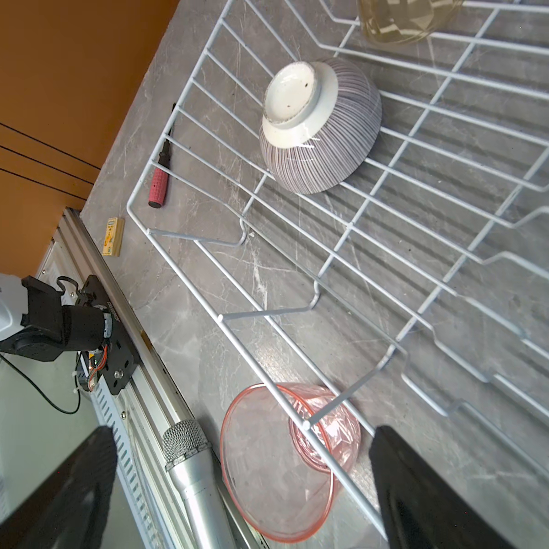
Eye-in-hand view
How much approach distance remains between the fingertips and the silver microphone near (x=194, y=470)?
4.8in more.
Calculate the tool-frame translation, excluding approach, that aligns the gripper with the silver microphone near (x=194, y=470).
Move 1.9in left and 8.4in down.
